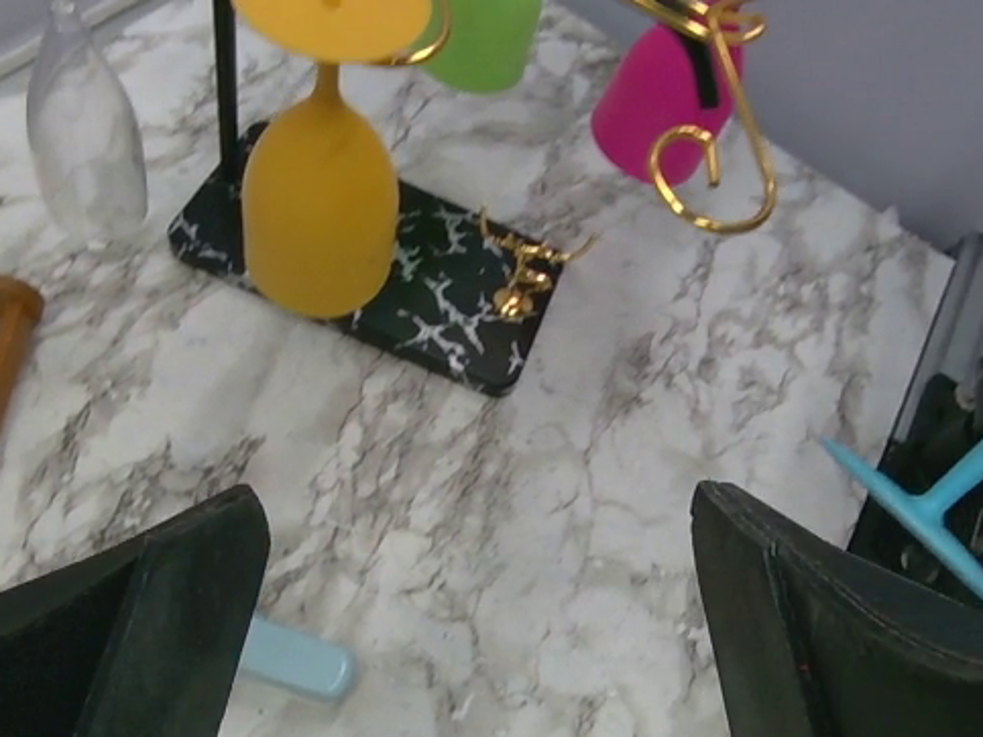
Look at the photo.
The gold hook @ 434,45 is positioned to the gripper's left.
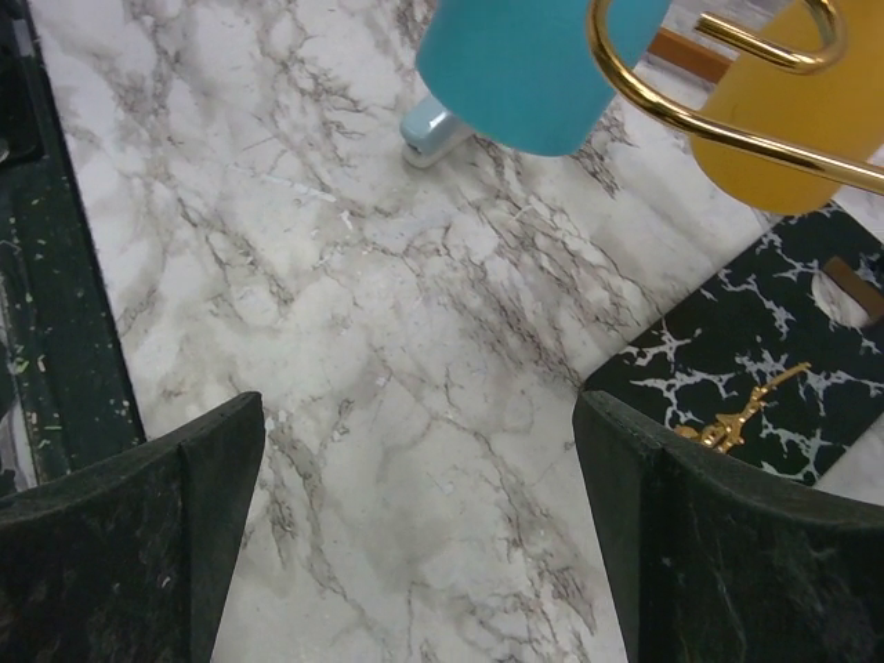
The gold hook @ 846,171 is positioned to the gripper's right.
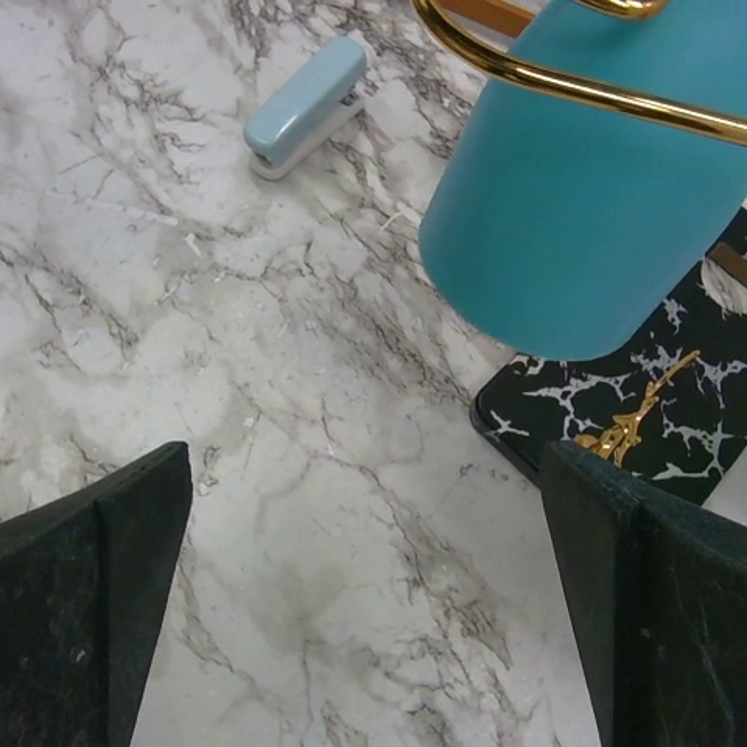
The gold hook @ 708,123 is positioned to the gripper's right.
